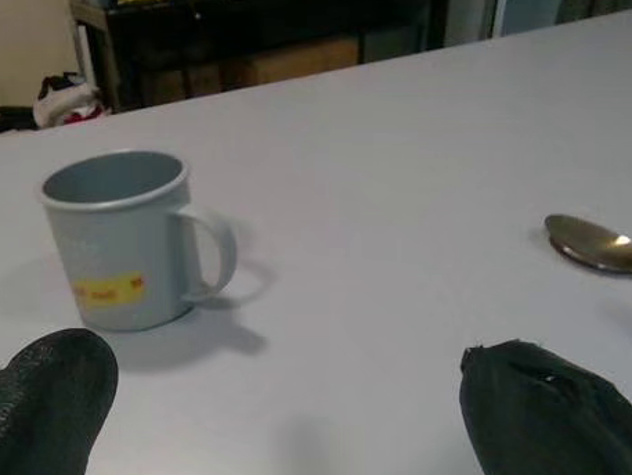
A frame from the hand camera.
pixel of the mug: 123,237
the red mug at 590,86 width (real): red mug not visible
